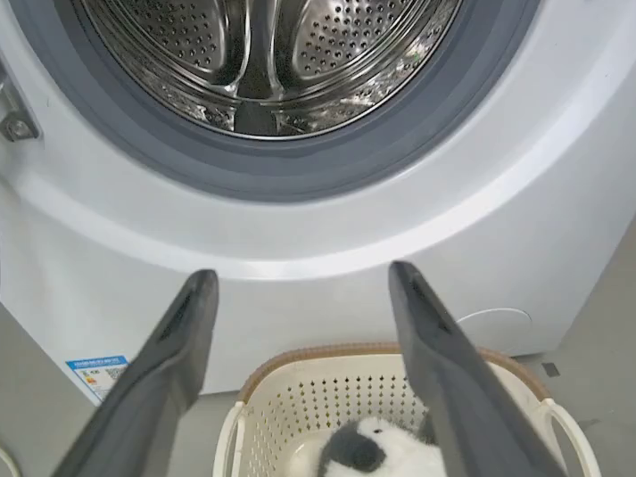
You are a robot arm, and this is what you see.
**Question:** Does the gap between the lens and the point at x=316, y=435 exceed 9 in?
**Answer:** yes

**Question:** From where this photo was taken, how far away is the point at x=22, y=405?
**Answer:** 23.2 in

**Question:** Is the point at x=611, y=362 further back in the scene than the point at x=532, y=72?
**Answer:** yes

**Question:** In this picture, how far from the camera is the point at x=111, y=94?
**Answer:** 12.0 in

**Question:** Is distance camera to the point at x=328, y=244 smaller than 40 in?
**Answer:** yes

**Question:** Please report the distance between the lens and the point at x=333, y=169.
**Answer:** 14.4 in

